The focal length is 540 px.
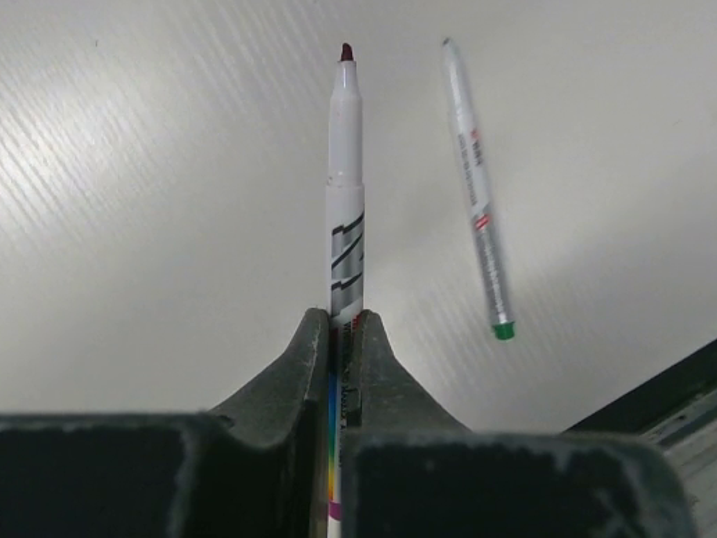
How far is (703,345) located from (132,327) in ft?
0.855

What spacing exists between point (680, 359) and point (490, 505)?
0.267m

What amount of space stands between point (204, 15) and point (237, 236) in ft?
0.295

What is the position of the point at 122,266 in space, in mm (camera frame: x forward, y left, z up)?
(226, 97, 1)

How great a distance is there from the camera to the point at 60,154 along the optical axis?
0.718 ft

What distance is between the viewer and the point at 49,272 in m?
0.224

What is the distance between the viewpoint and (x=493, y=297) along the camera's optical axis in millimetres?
236

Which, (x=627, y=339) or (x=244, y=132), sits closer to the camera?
(x=244, y=132)

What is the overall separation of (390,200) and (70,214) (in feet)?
0.432

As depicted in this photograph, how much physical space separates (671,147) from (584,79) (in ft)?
0.170

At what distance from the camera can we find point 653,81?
235 mm

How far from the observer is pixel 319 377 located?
9.8cm

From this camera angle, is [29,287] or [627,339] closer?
[29,287]

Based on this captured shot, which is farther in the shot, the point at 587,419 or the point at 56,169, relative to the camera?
the point at 587,419

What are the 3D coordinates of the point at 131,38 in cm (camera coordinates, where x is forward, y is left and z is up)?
(21.6, 9.1, 9.2)

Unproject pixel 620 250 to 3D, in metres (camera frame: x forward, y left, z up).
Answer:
(0.244, -0.119, 0.009)

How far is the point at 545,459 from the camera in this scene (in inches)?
1.29

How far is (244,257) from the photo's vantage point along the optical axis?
229 millimetres

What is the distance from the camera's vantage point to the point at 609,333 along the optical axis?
0.248 metres

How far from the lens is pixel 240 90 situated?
22.1 cm

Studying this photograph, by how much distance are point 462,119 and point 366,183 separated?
4.9 centimetres
